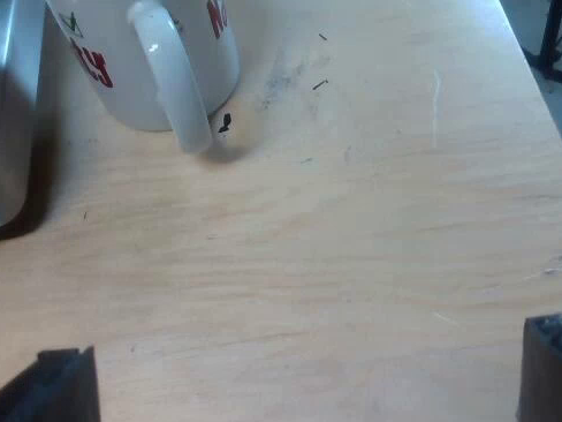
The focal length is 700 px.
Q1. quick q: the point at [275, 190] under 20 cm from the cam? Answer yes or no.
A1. No

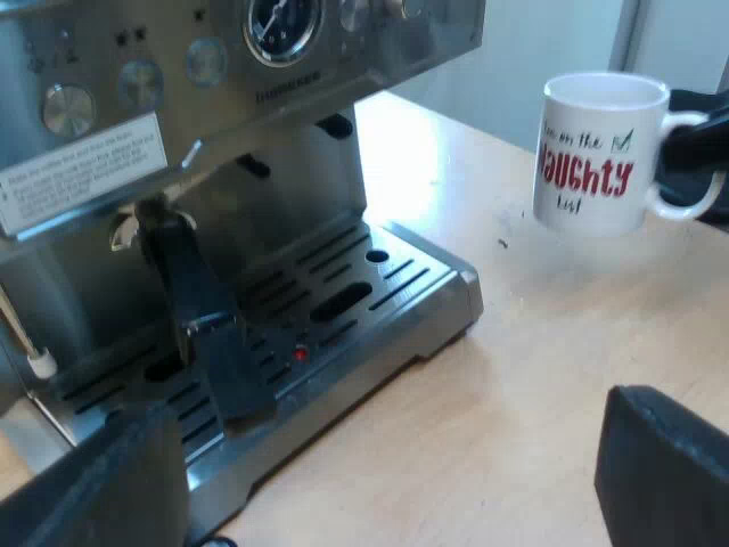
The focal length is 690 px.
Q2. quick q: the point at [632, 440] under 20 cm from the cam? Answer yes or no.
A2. Yes

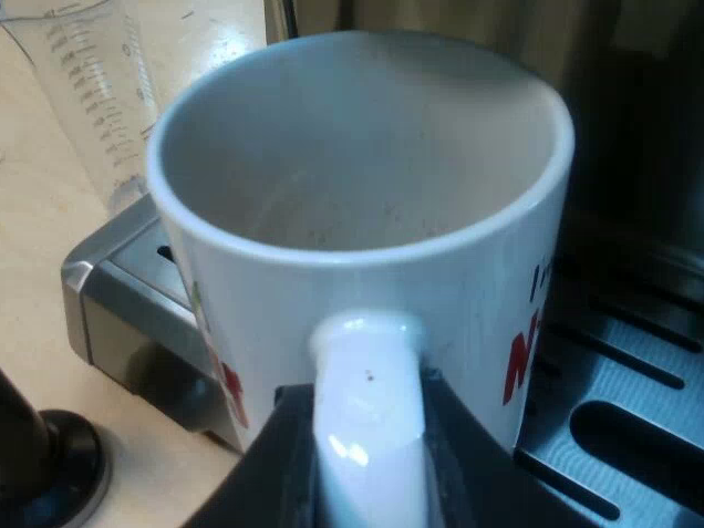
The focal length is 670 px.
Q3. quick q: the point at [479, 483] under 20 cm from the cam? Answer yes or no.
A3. Yes

